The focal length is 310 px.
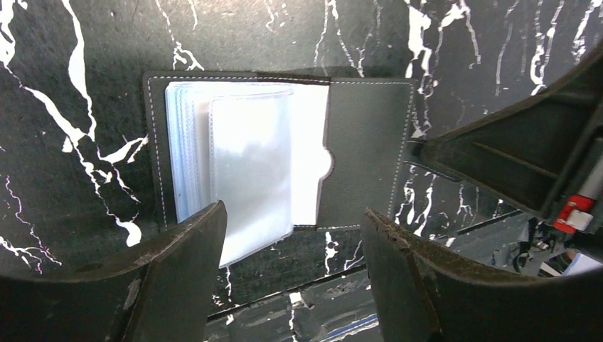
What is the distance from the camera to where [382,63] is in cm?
20.0

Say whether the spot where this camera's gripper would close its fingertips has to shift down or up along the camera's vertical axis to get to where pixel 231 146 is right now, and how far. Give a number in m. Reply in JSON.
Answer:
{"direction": "up", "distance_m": 0.032}

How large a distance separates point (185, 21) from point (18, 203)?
0.397 ft

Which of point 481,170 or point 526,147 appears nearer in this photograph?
point 526,147

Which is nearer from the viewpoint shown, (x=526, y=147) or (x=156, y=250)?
(x=156, y=250)

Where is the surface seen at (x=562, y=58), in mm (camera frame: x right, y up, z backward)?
(234, 102, -267)

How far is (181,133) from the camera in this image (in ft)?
0.519

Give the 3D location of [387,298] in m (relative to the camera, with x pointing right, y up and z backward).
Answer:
(0.033, -0.044, -0.110)

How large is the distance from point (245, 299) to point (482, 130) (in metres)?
0.196

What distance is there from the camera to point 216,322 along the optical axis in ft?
0.750

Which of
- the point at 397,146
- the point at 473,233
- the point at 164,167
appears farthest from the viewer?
the point at 473,233

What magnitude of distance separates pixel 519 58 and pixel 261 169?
23.2cm

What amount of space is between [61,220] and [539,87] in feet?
1.219

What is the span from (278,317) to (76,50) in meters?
0.224

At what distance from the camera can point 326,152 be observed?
192 mm

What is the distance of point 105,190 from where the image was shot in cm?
16.2

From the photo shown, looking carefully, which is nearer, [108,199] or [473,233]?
[108,199]

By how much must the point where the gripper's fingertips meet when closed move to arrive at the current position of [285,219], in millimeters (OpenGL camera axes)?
(-4, -12, -48)

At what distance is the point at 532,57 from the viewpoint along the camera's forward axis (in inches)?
9.94

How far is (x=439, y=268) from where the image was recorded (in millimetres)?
74

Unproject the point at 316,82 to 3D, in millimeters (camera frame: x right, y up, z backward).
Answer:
(11, 52, -176)

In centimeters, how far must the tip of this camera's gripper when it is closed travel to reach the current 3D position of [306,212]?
6.0

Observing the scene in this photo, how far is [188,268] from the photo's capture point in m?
0.105

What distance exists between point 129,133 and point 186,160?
31 mm

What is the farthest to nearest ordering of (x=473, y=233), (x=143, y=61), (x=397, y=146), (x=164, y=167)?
(x=473, y=233), (x=397, y=146), (x=164, y=167), (x=143, y=61)

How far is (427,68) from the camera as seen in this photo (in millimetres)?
215

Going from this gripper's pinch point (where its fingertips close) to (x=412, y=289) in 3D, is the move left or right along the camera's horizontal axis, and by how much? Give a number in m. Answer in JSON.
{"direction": "right", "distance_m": 0.036}
